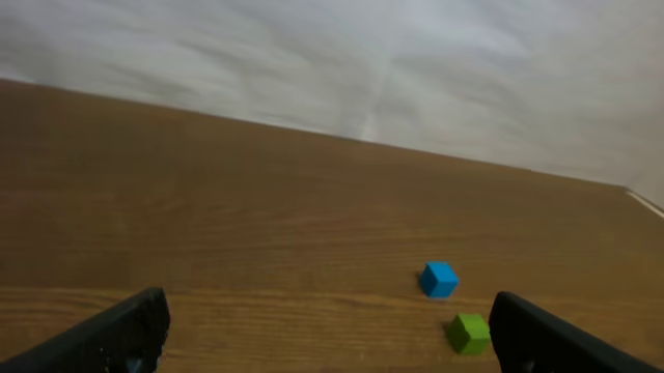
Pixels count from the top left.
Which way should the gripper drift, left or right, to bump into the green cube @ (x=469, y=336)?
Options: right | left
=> right
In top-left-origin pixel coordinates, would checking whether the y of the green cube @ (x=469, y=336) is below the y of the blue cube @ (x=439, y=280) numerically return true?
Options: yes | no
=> no
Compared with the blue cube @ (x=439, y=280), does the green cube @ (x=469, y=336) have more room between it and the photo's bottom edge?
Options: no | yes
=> no
